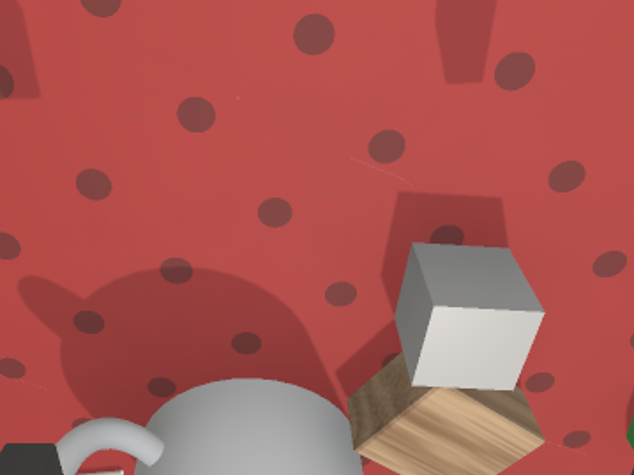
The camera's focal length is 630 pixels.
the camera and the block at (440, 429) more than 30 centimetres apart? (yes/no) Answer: No
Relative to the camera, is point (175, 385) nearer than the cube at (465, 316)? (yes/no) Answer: No
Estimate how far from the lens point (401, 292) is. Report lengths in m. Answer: 0.208 metres
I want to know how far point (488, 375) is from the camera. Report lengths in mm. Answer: 190 millimetres
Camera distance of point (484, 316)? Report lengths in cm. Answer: 17.7 centimetres
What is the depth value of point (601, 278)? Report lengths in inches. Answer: 8.4 inches
